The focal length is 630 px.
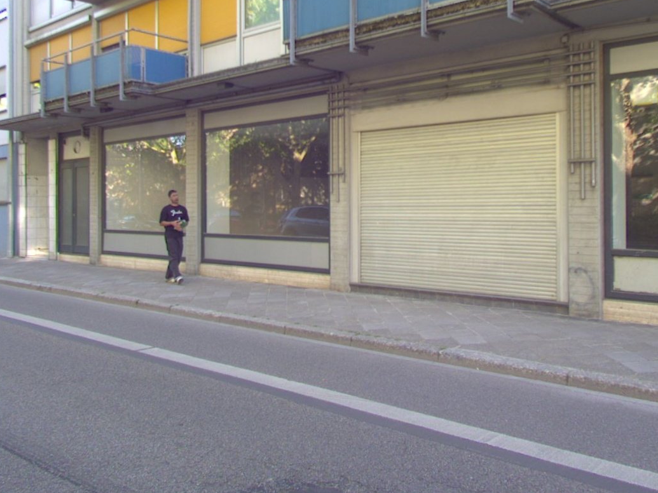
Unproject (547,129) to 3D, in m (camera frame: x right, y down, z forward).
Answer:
(2.88, -1.50, 8.30)

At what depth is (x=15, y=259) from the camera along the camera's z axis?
18579 mm

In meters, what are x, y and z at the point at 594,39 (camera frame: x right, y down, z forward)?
(3.28, -2.48, 7.71)

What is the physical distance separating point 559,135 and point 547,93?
0.57 metres

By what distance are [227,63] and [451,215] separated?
5791mm

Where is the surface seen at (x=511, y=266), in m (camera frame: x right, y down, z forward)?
(2.49, 0.26, 8.73)

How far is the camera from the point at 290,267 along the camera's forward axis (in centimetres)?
1145

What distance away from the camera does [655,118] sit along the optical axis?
12073mm

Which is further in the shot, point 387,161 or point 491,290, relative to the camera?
point 387,161

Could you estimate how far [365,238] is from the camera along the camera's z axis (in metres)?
10.3

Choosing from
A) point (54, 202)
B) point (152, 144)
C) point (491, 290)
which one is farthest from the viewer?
point (54, 202)

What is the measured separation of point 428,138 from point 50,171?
1190 centimetres

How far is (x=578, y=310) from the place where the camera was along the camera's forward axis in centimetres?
811

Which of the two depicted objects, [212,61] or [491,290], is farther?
[212,61]

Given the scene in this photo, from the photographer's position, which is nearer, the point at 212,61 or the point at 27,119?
the point at 212,61

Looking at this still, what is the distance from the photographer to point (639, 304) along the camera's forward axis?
769cm

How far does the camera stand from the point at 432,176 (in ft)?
31.0

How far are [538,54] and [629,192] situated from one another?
2.11 metres

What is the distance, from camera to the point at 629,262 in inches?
306

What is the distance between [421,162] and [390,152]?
60 cm

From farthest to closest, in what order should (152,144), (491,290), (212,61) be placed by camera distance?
(152,144), (212,61), (491,290)

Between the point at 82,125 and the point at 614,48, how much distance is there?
1260cm

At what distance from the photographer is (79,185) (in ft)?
53.4
